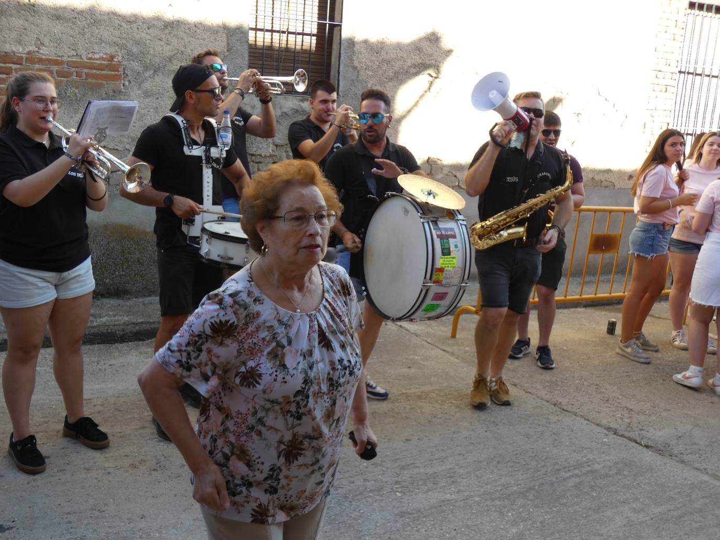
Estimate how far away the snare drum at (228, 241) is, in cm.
370.3
